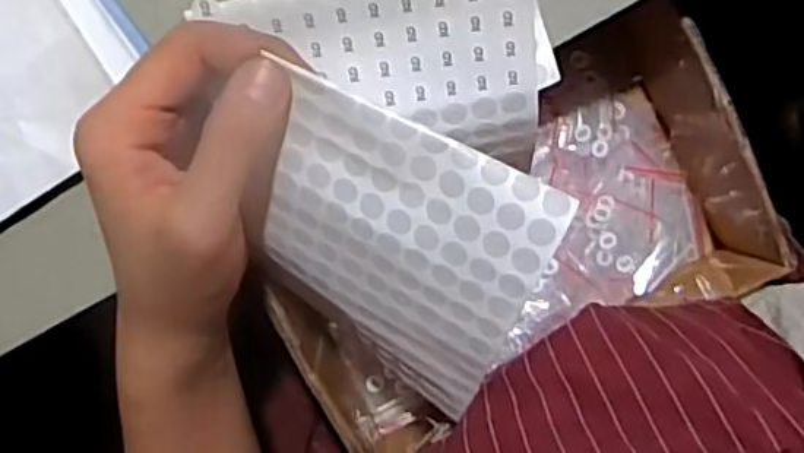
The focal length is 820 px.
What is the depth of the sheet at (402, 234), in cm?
32.5
